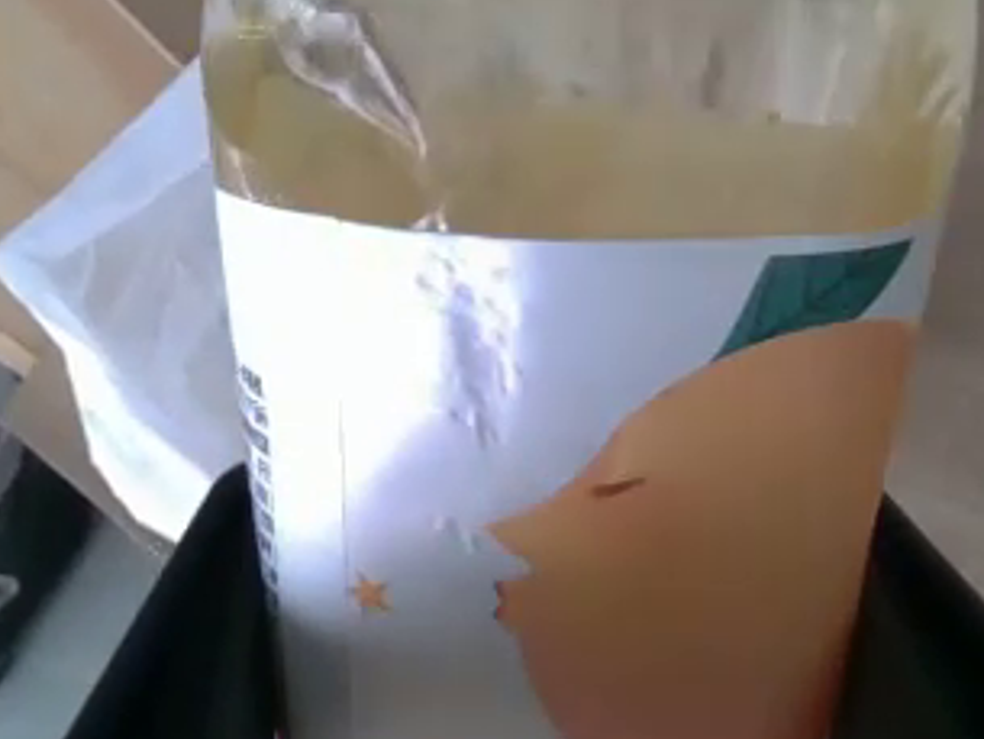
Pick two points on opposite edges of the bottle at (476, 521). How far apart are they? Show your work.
True size ≈ 5.2 cm
Edges: (259, 521), (872, 521)
Apparent size = 872 - 259 = 613 px
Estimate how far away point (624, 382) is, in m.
0.075
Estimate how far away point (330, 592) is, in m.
0.089
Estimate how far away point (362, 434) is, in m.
0.080
